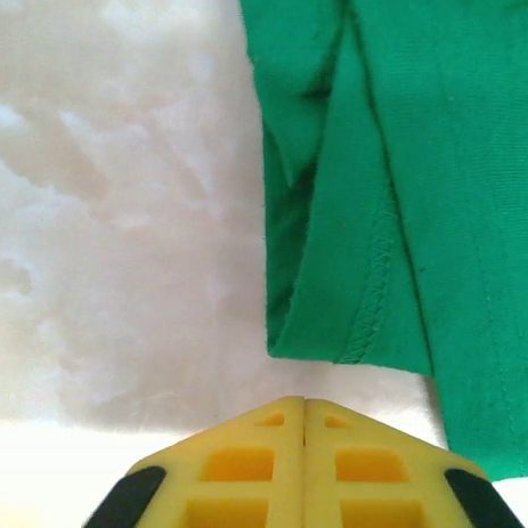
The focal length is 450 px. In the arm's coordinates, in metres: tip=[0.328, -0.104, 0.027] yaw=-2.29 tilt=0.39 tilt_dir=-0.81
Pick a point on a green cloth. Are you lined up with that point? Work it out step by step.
Green cloth: pixel (470, 133)
Where the gripper would land: (302, 394)
Gap right in the picture ≈ 0.035 m
Gap up in the picture ≈ 0.061 m
Picture right, in the arm's axes = (cos(yaw), sin(yaw)) = (cos(-2.29), sin(-2.29)) = (-0.659, -0.752)
Picture up, in the arm's axes = (-sin(yaw), cos(yaw)) = (0.752, -0.659)
Move = gap right × picture right + gap up × picture up = 0.035 × (-0.659, -0.752) + 0.061 × (0.752, -0.659) = (0.023, -0.067) m
Target = tip + move = (0.328, -0.104) + (0.023, -0.067) = (0.351, -0.171) m
Length of the move = √(0.023² + (-0.067)²) = 0.071 m
Lined up (within 0.02 m)? 0.071 ≥ 0.02, so no
